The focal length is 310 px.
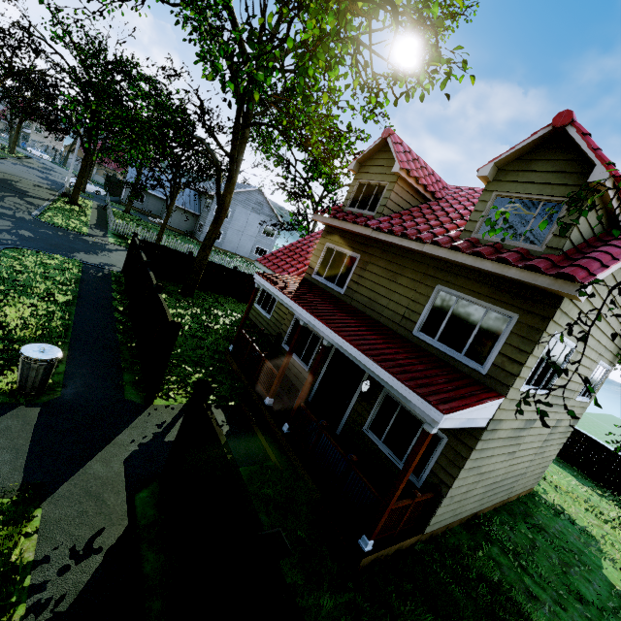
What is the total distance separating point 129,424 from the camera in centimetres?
688

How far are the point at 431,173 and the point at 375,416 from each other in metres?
8.55

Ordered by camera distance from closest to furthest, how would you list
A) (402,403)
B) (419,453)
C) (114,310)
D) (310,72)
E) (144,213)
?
(310,72)
(419,453)
(402,403)
(114,310)
(144,213)

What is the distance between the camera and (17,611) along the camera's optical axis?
3.58 m

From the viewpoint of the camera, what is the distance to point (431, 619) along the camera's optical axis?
5.27 metres

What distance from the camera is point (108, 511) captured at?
4988 mm

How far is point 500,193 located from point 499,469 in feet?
22.6

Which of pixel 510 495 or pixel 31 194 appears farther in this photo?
pixel 31 194

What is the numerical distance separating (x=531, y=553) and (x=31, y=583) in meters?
10.8

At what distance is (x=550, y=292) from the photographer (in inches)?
234

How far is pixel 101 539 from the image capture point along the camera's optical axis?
15.0 feet

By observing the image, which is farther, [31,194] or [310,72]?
[31,194]

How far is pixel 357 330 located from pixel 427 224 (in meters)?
3.65

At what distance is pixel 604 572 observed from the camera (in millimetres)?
8836

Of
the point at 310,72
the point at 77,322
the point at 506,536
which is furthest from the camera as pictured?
the point at 77,322

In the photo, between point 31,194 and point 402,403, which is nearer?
point 402,403

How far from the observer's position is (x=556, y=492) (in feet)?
41.8

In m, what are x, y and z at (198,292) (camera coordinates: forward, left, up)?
(18.89, 6.82, 1.09)

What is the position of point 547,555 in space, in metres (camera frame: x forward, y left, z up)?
(8.48, -6.48, -6.69)

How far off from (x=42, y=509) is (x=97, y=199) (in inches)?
1784

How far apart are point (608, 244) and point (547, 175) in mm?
1809

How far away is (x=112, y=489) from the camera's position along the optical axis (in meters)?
5.36

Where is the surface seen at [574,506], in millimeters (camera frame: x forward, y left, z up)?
(12172, -10365, -7703)
